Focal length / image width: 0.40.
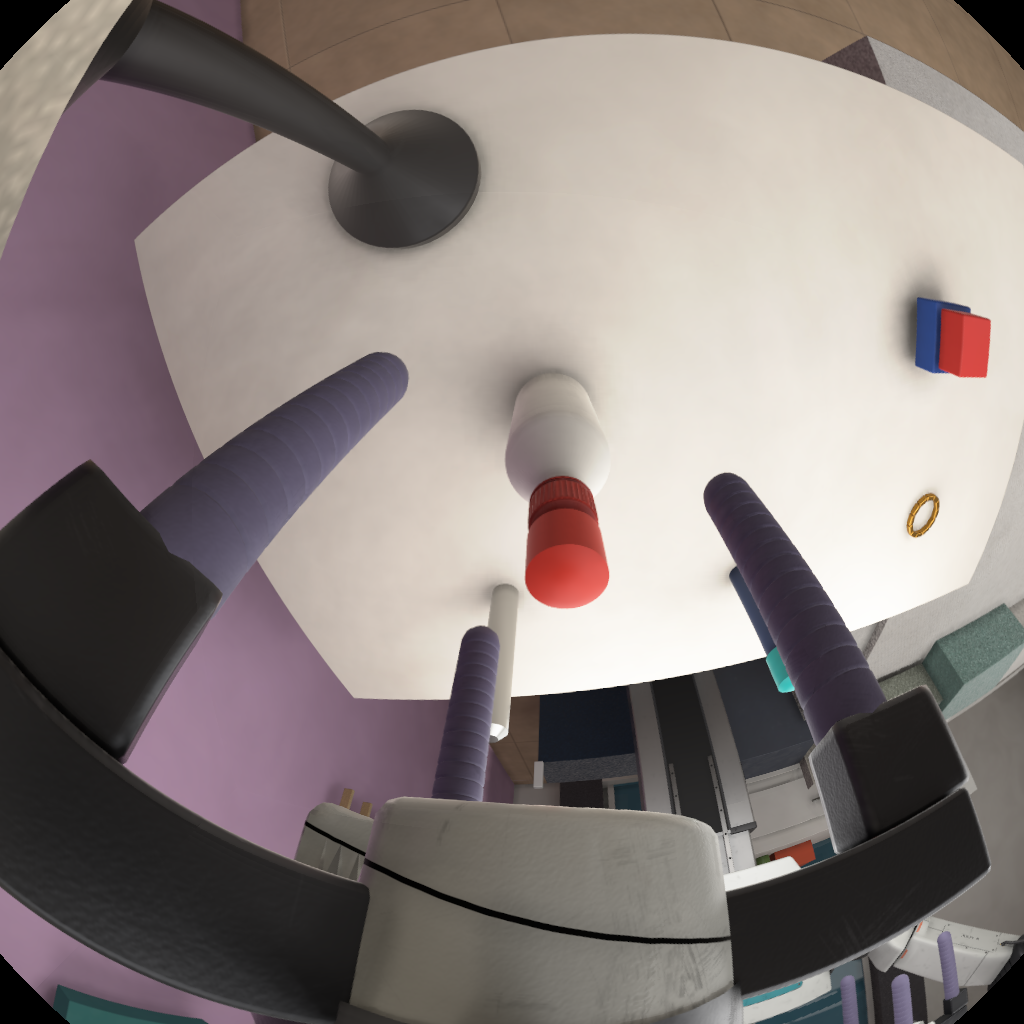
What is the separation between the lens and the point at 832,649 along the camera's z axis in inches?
2.36

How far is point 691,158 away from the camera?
0.569 feet

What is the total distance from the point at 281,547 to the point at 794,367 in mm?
475

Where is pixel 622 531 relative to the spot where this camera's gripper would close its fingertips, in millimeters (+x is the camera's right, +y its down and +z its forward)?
(82, 16, 182)

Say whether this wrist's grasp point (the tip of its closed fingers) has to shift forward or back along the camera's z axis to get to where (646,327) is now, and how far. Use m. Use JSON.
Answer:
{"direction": "forward", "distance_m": 0.099}

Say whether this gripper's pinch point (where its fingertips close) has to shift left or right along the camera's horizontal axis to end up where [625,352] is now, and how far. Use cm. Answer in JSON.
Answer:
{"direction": "right", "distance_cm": 6.8}

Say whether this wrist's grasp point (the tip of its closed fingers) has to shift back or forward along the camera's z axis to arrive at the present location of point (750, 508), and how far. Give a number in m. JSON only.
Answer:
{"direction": "back", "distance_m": 0.039}

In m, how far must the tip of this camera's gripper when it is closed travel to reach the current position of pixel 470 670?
0.065

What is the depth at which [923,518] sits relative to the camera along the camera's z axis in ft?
0.950

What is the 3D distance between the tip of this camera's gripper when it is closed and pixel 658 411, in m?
0.175

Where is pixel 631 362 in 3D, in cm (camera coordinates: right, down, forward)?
(8.0, -10.0, 25.3)

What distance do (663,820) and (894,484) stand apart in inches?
17.19

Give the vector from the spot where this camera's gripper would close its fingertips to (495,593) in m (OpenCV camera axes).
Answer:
(-0.022, 0.071, 0.211)

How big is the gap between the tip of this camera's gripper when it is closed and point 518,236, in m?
0.188

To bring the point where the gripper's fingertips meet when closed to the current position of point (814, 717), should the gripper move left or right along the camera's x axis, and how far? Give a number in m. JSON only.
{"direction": "right", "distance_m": 0.050}

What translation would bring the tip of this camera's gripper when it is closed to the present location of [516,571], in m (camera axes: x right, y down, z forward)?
(-0.003, 0.051, 0.210)

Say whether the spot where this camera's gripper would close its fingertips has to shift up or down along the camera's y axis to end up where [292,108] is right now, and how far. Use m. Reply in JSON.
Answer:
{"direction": "up", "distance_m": 0.130}

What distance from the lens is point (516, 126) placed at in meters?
0.174

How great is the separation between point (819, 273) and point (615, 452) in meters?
0.214

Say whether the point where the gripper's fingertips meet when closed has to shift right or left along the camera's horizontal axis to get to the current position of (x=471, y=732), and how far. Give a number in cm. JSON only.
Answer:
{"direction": "left", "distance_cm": 2.1}
